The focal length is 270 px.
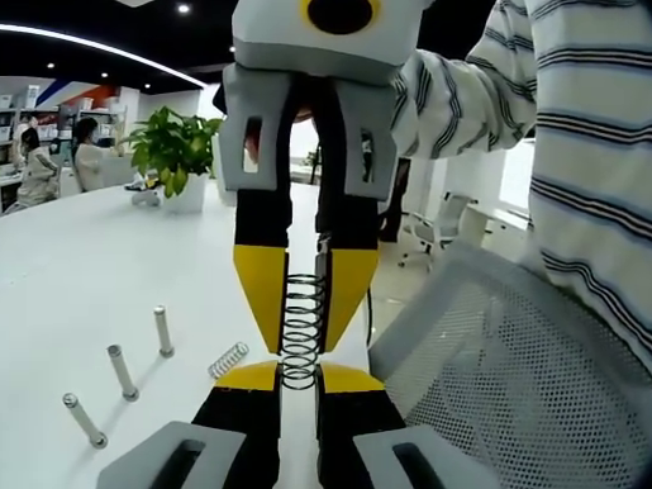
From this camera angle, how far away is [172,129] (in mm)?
599

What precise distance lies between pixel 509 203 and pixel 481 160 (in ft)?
2.736

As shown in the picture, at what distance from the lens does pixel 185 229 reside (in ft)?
1.978

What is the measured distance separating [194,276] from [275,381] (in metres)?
0.368

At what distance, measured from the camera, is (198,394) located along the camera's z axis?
0.195 metres

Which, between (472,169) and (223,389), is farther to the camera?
(472,169)

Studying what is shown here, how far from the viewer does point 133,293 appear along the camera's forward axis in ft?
1.020

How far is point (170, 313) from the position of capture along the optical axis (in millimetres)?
295

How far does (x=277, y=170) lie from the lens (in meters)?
0.106

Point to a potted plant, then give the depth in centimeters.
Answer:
(174, 146), 61.8 centimeters

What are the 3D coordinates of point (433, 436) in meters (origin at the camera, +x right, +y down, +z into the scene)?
(0.028, 0.049, 0.051)

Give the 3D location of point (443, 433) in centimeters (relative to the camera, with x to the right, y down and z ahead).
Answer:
(10.9, 16.9, 17.9)

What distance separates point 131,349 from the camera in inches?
8.52

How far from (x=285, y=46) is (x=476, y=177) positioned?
4.554m

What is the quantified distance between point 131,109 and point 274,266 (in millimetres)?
7140

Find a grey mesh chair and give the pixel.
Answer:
[503, 368]

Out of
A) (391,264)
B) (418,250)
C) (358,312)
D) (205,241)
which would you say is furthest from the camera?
(418,250)

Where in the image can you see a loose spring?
(228,357)

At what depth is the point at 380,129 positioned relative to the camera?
0.381 ft

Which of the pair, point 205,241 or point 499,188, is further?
point 499,188
